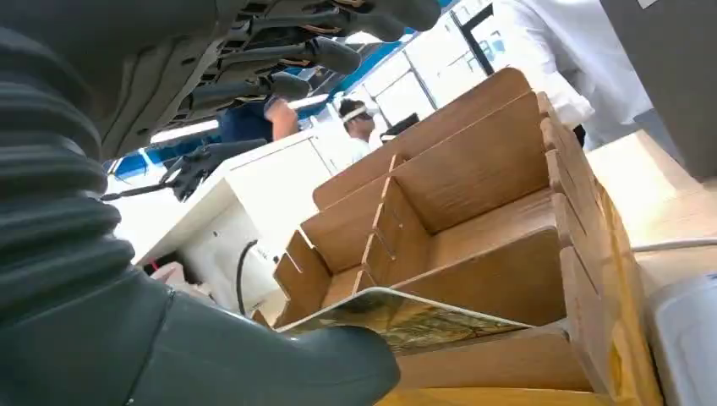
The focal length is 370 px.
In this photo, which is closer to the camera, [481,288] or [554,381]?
[554,381]

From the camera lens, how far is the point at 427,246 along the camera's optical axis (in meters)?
0.235

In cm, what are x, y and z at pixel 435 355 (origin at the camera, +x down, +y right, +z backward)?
(4.9, 2.3, -12.1)

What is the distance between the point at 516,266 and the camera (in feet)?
0.447

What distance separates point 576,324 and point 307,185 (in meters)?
0.503

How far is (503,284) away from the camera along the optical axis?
141mm

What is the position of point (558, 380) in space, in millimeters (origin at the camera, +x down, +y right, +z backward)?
(49, 55, -104)

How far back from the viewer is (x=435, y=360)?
0.403 feet

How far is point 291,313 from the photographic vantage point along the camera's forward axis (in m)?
0.240

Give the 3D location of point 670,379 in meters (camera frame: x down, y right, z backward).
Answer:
(0.057, 0.101, -0.120)

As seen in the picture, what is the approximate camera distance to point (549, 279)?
0.444ft

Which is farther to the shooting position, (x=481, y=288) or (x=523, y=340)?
(x=481, y=288)

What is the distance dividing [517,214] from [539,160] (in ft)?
0.106

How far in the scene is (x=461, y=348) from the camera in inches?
4.49

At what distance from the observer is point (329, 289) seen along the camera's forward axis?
0.276 meters

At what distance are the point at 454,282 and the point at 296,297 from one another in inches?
5.46

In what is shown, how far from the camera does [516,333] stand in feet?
0.340

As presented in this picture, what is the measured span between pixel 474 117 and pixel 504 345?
0.521 ft

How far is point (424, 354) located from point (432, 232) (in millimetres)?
125

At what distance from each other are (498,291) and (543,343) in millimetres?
44
